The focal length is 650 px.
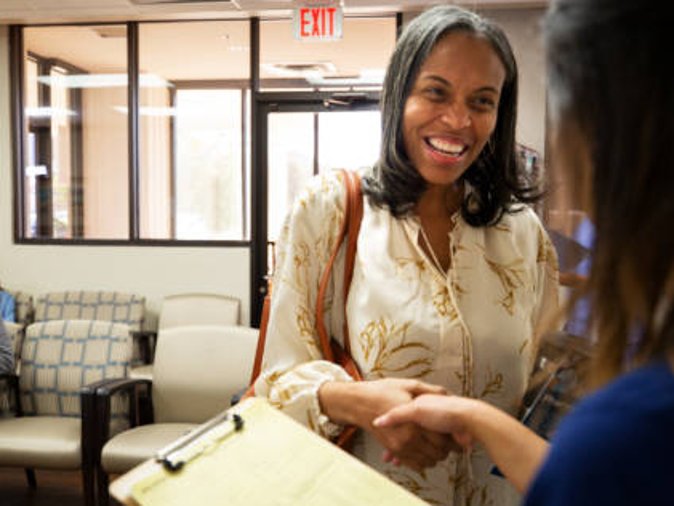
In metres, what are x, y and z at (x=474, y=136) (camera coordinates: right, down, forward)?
(0.24, -0.20, 1.16)

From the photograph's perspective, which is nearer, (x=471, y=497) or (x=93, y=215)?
(x=471, y=497)

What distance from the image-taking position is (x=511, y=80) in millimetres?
1222

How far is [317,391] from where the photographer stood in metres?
1.04

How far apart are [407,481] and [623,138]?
0.86m

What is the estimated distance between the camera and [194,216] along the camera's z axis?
18.5 ft

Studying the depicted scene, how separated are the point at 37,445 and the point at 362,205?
99.9 inches

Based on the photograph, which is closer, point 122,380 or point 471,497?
point 471,497

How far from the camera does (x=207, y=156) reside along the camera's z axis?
5637 millimetres

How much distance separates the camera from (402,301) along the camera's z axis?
1095 millimetres

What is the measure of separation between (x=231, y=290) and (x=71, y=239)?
149cm

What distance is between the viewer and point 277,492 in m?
0.77

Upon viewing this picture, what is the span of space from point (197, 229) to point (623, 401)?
5.45 metres

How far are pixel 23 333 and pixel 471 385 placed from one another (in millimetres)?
3600

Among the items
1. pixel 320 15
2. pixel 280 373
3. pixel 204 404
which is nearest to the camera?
pixel 280 373

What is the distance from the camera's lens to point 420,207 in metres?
1.21

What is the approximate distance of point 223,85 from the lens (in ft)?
18.3

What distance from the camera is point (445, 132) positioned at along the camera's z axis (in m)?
1.14

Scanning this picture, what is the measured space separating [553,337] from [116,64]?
5.43 meters

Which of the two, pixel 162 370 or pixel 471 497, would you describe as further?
pixel 162 370

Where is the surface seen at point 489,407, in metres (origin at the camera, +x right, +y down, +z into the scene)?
(0.20, 0.20, 0.87)

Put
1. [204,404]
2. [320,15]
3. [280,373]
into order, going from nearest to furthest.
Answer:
[280,373]
[204,404]
[320,15]

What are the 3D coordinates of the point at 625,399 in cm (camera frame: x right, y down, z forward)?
(15, 8, 35)
